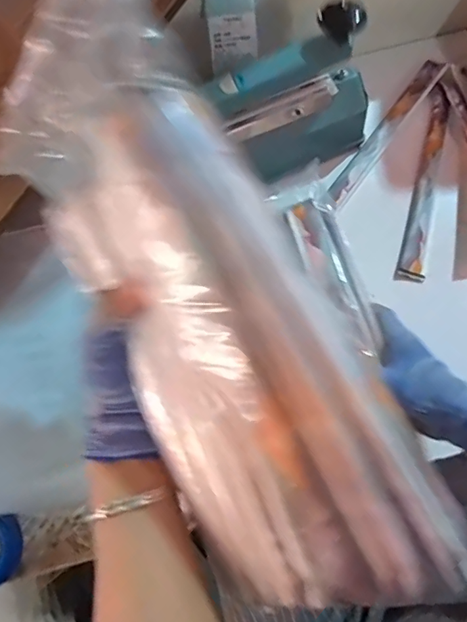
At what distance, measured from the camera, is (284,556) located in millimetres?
241

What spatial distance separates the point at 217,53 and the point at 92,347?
1.315ft

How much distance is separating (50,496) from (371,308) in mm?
345

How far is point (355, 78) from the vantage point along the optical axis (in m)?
0.49

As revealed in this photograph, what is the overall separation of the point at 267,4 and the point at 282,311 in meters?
0.44

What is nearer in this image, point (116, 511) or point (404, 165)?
point (116, 511)

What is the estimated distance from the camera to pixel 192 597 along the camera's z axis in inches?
10.58

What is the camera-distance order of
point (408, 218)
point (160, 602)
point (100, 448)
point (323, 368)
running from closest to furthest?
point (323, 368) < point (160, 602) < point (100, 448) < point (408, 218)

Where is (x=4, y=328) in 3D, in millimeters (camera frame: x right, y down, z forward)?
(-228, 17, 470)

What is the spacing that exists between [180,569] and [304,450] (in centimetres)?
11.4

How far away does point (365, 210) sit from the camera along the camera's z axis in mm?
520

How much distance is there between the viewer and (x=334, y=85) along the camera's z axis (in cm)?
48.3

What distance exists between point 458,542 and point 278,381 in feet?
0.36

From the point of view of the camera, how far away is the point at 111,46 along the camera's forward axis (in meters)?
0.24

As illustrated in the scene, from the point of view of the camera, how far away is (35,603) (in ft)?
1.94

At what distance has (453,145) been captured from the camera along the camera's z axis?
1.760ft

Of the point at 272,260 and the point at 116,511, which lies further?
the point at 116,511

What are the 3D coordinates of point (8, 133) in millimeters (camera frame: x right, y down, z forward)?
(-143, -113, 294)

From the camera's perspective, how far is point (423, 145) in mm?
541

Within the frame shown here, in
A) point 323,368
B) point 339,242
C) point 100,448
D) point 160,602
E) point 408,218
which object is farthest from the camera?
point 408,218

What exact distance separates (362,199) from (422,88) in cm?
18.1

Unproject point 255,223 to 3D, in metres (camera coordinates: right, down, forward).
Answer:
(0.010, -0.042, 0.218)

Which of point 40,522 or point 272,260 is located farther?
point 40,522
